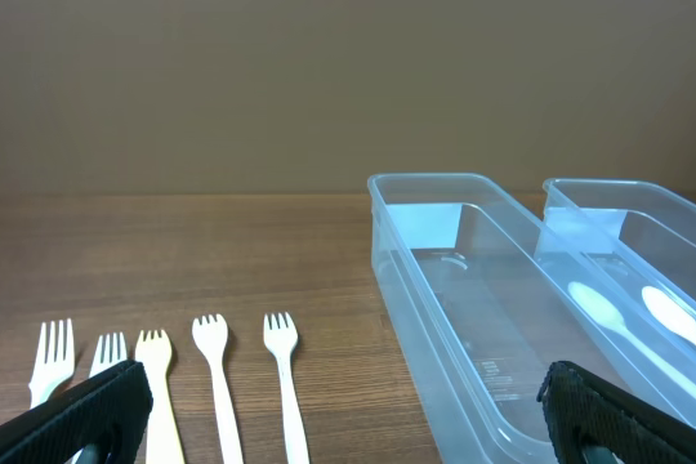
(1) Horizontally in the photo, is the path from the white plastic fork at 56,360 to the white spoon at 590,300 to the right or to the left?
Solution: Right.
(2) Is advancing the gripper 0.43 m enough to take its fingertips past the white spoon at 590,300? Answer yes or no.
Solution: Yes.
